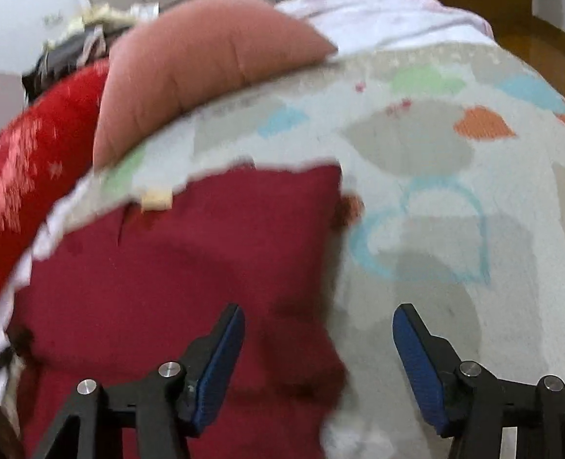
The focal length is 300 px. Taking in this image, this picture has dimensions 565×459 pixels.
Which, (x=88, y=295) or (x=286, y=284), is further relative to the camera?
(x=88, y=295)

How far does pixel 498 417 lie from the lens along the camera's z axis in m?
0.047

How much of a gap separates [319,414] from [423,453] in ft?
0.194

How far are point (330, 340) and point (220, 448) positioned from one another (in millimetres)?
89

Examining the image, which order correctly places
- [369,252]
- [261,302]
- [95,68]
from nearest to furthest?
[261,302]
[369,252]
[95,68]

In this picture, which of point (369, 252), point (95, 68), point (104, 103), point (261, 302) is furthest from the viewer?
point (95, 68)

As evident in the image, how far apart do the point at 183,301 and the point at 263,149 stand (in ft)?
0.587

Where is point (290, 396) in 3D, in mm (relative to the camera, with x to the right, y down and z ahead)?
(2, 85, 137)

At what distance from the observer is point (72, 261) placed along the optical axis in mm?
298

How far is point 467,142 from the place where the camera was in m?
0.215

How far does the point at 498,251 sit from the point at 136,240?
303mm

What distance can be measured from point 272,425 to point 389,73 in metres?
0.395

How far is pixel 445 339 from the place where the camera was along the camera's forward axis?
0.082 metres

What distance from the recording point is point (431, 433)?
0.367ft

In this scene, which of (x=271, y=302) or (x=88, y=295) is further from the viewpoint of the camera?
(x=88, y=295)

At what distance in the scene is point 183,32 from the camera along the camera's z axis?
14.42 inches

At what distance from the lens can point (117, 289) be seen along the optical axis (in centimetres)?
23.0

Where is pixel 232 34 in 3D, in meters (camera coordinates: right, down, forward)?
(-0.079, -0.280, 0.365)

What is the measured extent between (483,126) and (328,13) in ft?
2.146

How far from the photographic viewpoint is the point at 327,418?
0.447 feet

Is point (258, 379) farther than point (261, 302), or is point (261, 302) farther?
point (261, 302)

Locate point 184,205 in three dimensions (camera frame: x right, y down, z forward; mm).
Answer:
(-96, -23, 284)

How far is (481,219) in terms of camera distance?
171mm
